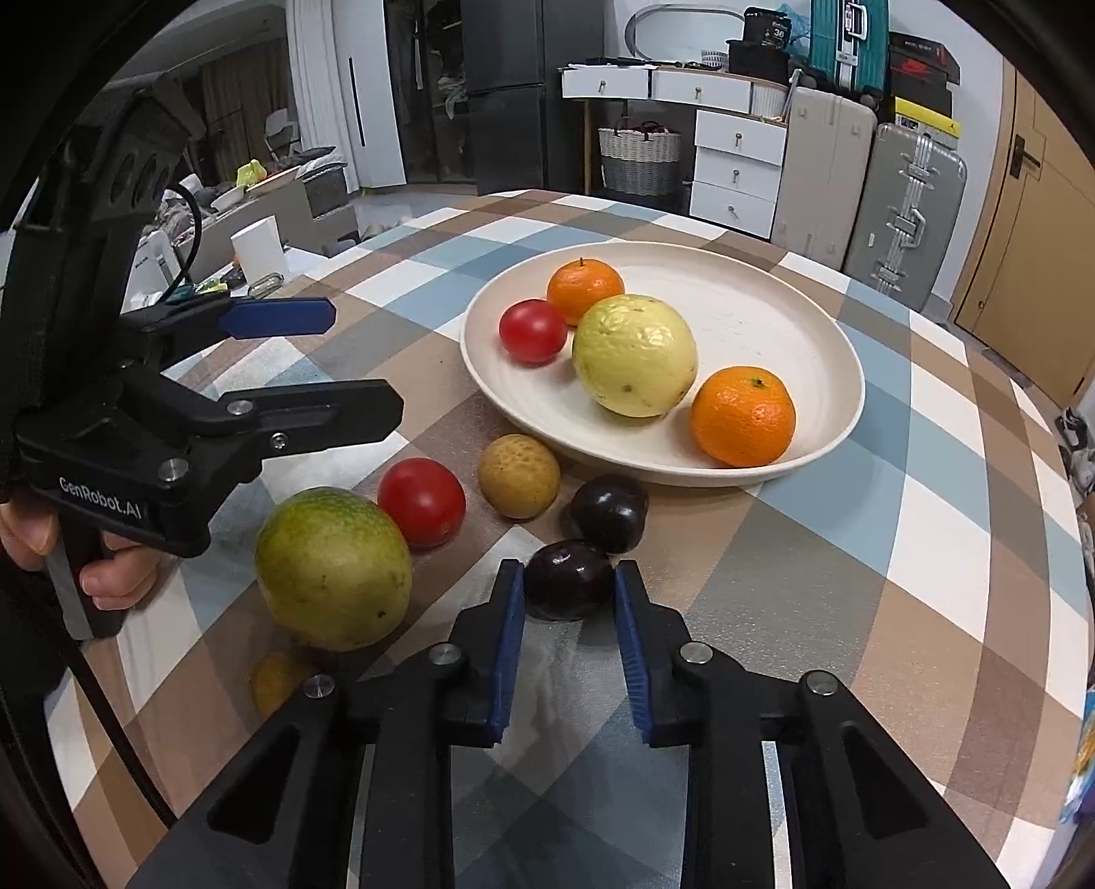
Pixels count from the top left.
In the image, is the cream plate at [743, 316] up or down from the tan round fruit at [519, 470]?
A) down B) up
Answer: B
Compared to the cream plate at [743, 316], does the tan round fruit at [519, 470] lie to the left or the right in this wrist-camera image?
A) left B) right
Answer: A
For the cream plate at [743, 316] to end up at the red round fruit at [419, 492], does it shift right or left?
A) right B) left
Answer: B
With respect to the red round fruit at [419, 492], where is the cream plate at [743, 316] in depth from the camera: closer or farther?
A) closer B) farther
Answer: B
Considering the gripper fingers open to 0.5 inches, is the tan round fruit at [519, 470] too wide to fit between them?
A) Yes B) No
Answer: A
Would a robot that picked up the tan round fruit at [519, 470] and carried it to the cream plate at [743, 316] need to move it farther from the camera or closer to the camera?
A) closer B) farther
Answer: B
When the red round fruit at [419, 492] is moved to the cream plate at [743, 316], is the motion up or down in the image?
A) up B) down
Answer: A
